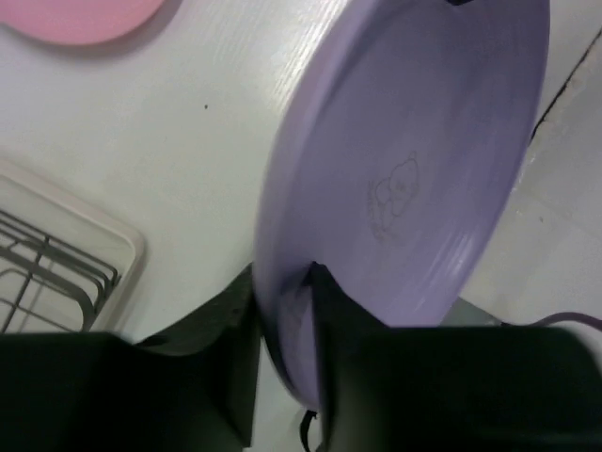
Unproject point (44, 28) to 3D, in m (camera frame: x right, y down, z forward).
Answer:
(-0.222, -0.169, 0.312)

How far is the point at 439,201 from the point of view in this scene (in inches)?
8.19

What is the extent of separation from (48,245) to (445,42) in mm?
362

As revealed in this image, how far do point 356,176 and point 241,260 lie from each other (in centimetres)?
23.9

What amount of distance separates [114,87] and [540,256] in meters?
0.447

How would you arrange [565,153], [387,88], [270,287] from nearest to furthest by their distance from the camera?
[270,287] → [387,88] → [565,153]

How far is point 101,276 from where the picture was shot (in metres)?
0.341

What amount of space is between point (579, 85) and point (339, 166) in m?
0.343

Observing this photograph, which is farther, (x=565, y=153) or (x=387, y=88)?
(x=565, y=153)

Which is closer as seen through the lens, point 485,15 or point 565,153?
point 485,15

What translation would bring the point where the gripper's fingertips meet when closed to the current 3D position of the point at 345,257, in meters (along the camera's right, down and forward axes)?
(0.025, -0.004, 0.018)

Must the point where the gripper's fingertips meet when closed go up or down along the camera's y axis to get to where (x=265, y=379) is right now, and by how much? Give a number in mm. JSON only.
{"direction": "down", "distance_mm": 147}

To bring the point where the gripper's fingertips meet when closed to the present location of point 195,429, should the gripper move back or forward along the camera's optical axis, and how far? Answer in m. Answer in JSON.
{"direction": "back", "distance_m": 0.084}

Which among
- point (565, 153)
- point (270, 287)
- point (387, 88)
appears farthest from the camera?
point (565, 153)

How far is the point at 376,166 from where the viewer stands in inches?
6.30

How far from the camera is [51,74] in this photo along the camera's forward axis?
0.327 m

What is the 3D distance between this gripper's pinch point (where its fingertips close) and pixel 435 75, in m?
0.107

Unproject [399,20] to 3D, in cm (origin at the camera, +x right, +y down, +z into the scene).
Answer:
(3.4, -7.3, 13.0)

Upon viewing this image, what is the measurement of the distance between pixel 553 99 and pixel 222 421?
413 mm

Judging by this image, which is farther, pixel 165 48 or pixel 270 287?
pixel 165 48

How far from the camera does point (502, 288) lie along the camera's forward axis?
1.252ft

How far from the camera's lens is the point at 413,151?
0.577 ft

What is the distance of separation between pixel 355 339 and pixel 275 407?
0.377 m

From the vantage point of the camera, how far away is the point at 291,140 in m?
0.094

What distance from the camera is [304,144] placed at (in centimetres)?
9.4

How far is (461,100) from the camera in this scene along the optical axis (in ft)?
0.595

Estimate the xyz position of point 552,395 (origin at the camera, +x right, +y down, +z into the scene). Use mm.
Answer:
(21, 14, 31)
